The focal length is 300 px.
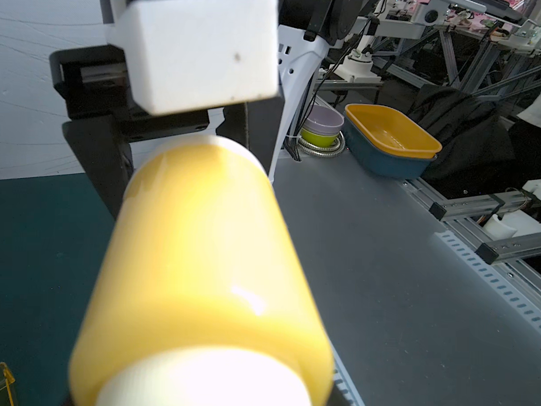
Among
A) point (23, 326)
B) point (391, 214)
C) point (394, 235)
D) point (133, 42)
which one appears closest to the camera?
point (133, 42)

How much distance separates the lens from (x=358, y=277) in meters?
0.556

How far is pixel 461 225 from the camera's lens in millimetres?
726

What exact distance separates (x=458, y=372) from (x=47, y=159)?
78.6cm

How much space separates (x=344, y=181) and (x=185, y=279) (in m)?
0.726

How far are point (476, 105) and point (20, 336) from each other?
1.394 metres

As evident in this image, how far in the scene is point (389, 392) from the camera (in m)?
0.428

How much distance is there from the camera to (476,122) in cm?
119.5

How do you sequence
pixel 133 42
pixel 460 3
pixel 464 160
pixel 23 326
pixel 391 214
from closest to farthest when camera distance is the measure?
1. pixel 133 42
2. pixel 23 326
3. pixel 460 3
4. pixel 391 214
5. pixel 464 160

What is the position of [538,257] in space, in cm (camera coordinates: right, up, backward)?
(51.1, -9.5, -72.8)

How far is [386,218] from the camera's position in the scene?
27.27 inches

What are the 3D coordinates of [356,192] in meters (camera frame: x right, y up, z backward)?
(0.183, 0.025, -0.738)

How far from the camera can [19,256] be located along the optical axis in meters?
0.407

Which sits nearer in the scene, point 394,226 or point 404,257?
point 404,257

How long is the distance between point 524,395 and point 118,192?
57.0 centimetres

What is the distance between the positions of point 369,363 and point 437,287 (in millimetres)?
209

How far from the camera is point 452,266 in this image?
63.4 centimetres

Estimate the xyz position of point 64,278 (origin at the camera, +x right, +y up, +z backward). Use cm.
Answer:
(-30.9, -10.7, -40.4)

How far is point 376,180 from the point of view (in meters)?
0.791

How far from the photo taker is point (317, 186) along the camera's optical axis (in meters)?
0.721

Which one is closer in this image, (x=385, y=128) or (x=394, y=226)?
(x=394, y=226)

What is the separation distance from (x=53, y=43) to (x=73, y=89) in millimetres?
506

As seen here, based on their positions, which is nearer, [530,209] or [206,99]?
[206,99]
